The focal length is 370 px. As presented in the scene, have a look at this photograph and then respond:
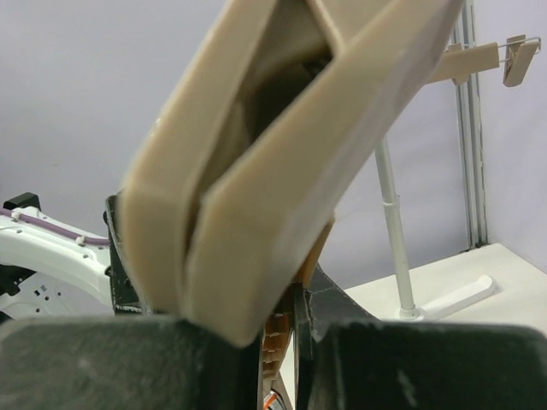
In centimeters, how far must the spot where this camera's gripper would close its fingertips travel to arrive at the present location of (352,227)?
73.2

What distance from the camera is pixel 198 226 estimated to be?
0.06 metres

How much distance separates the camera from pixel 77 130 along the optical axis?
2.391 ft

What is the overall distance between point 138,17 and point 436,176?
0.69 m

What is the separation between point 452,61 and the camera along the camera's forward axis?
1.372 ft

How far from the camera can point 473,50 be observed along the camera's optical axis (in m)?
0.41

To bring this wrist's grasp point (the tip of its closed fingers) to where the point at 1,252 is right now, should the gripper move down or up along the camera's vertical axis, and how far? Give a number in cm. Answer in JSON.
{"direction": "down", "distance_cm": 3.9}

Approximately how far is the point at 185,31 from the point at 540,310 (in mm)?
808

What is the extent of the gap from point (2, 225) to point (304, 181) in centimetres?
50.2

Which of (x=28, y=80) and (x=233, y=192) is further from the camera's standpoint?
(x=28, y=80)

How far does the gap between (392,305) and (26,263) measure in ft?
2.06

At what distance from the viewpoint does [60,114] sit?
716 mm

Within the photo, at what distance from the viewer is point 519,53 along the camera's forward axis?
1.304ft

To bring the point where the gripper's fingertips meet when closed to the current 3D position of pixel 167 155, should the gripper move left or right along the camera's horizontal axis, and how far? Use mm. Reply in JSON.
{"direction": "left", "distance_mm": 20}

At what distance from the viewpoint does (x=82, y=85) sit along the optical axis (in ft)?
2.31

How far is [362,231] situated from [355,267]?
9.8 cm

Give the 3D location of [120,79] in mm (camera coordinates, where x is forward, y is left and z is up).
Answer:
(705, 288, 237)

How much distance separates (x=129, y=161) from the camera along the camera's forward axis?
757 millimetres

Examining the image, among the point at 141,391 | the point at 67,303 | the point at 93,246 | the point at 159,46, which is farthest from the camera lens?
the point at 159,46

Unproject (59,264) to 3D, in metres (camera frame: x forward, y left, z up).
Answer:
(0.422, 0.241, -0.067)

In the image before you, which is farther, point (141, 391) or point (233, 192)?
point (233, 192)

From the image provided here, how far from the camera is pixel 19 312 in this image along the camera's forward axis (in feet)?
1.61

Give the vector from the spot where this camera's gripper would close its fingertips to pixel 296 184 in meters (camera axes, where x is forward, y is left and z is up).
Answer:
(-0.088, -0.001, 0.021)

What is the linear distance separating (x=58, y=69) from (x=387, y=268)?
0.82 m

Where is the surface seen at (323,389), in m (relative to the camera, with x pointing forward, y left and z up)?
(0.039, -0.005, -0.020)

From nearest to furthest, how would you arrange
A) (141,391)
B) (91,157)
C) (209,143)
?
(141,391)
(209,143)
(91,157)
